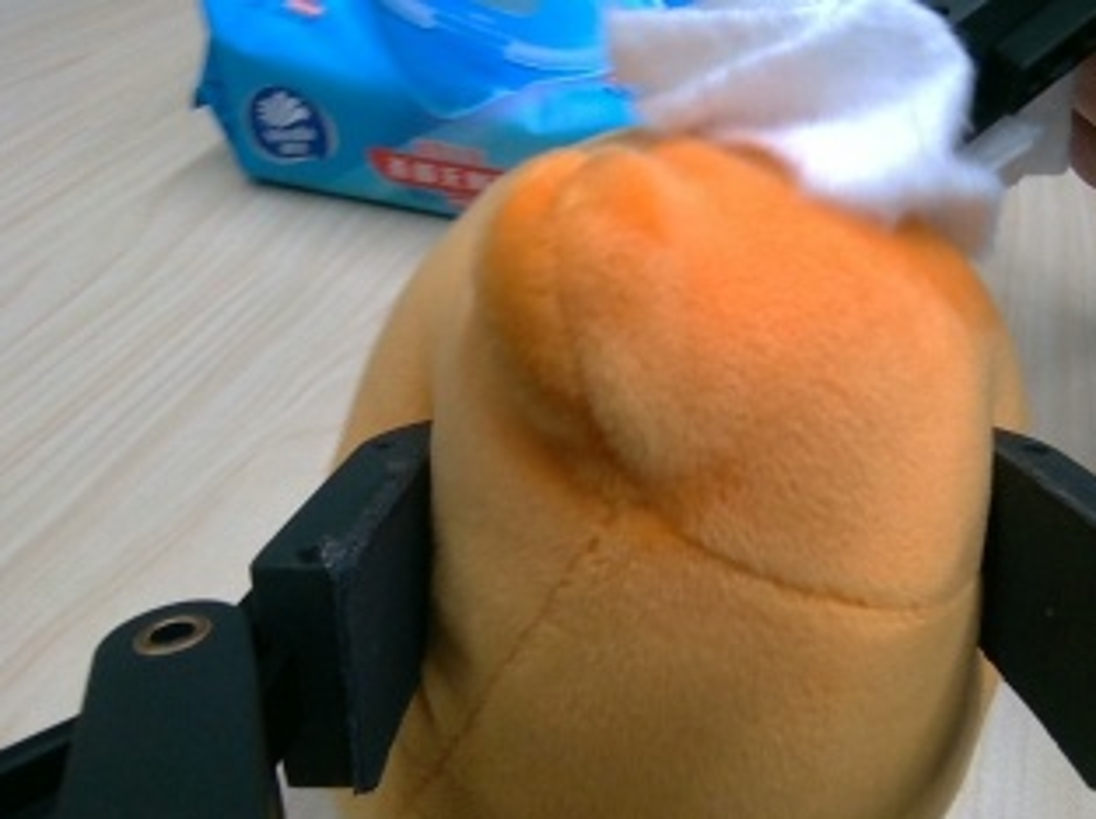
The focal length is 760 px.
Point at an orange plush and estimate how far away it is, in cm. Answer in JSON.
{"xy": [698, 358], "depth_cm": 6.6}
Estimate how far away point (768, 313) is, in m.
0.067
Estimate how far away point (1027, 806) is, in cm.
16.6
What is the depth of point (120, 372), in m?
0.232
